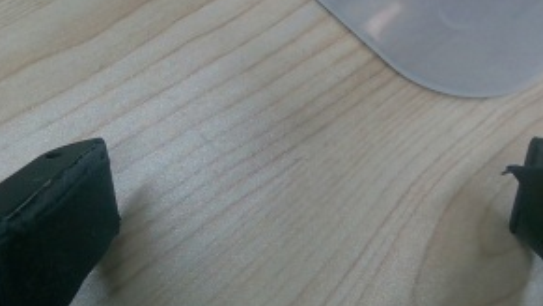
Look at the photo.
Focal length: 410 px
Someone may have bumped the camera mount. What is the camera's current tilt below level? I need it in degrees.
About 66°.
